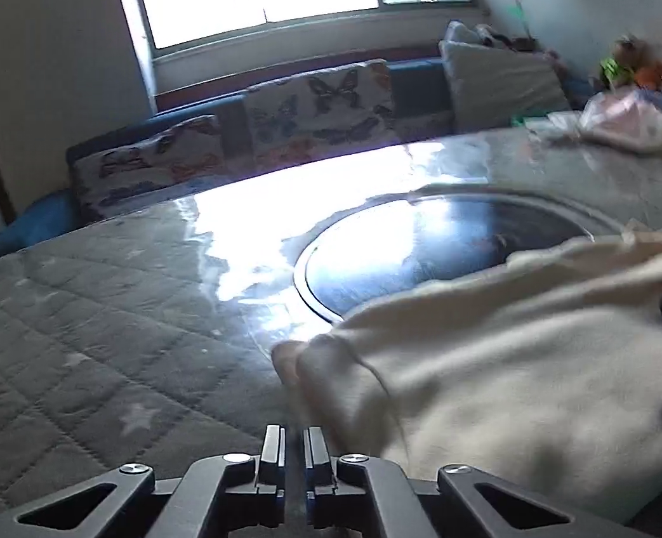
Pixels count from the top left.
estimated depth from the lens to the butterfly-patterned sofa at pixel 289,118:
181 centimetres
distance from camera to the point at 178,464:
20 centimetres
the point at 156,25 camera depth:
236 centimetres
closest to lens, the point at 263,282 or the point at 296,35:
the point at 263,282
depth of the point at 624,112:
51 centimetres
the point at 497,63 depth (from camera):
192 centimetres
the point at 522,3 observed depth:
228 centimetres
